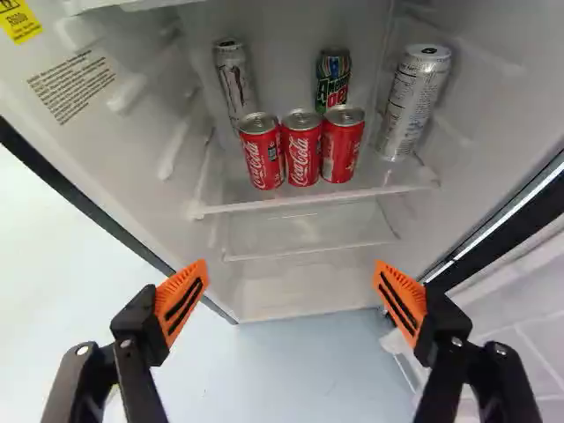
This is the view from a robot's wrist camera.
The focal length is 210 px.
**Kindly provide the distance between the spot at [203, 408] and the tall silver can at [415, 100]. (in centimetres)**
around 72.2 cm

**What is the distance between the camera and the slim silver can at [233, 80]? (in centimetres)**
around 34.9 cm

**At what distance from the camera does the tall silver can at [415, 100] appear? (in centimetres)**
around 28.5 cm

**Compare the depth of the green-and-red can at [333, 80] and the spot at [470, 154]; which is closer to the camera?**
the spot at [470, 154]

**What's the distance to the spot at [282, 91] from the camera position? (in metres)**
around 0.446 m

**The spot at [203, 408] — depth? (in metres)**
around 0.471 m

